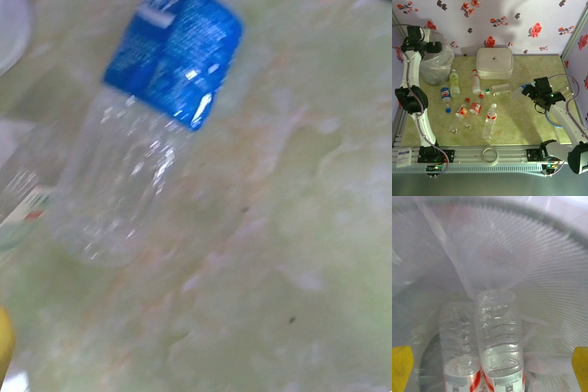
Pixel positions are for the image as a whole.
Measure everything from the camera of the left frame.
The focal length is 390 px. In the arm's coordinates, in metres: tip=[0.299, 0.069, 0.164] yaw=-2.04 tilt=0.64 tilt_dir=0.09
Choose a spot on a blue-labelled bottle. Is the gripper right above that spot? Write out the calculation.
Blue-labelled bottle: at (159, 94)
Going straight down, the gripper lands at: (296, 249)
Offset right in the picture ≈ -0.059 m
Offset up in the picture ≈ 0.088 m
Picture right, in the arm's axes = (cos(yaw), sin(yaw)) = (cos(-2.04), sin(-2.04)) = (-0.452, -0.892)
Picture up, in the arm's axes = (-sin(yaw), cos(yaw)) = (0.892, -0.452)
Move = offset right × picture right + offset up × picture up = -0.059 × (-0.452, -0.892) + 0.088 × (0.892, -0.452) = (0.105, 0.013) m
New position = tip + move = (0.299, 0.069) + (0.105, 0.013) = (0.404, 0.082) m
Length of the move = √(0.105² + 0.013²) = 0.106 m
Lined up (within 0.02 m)? 0.106 ≥ 0.02, so no
